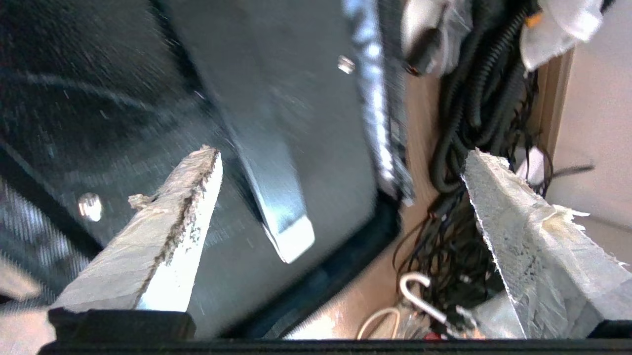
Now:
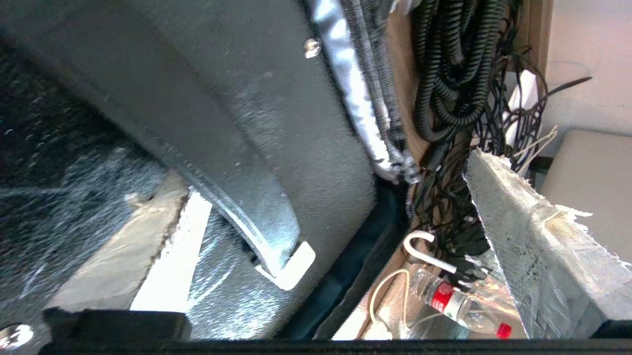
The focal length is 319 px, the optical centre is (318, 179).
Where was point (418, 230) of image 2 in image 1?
[415, 272]
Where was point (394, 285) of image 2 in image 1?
[383, 324]
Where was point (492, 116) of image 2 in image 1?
hidden
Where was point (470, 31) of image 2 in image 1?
[490, 103]
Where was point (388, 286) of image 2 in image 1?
[377, 324]
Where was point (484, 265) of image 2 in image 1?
[474, 317]
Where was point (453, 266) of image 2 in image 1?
[443, 315]
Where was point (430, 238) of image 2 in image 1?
[426, 283]
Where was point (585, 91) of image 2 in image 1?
[587, 179]
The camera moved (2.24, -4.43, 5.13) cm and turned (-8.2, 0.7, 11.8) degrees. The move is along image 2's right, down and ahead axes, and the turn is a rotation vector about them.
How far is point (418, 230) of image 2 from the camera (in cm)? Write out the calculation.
Same point in image 1: (415, 272)
Lens distortion: small
Without the rotation = (415, 272) rotated by (8.2, -0.7, -11.8) degrees = (420, 204)
Shift in y = 204 - 230 = -26 px
Pixels from centre = 204 - 179 = 25 px
Depth = (focal length * move down - pixels from centre * move ahead) / shift = (319 * (-4.43) - 25 * 5.13) / (-26) = (-1413.17 - 128.25) / (-26) = -1541.42 / (-26) = 59.3 cm
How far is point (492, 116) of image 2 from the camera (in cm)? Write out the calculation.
Same point in image 1: hidden, so can't triangulate
Depth ≈ 61.8 cm
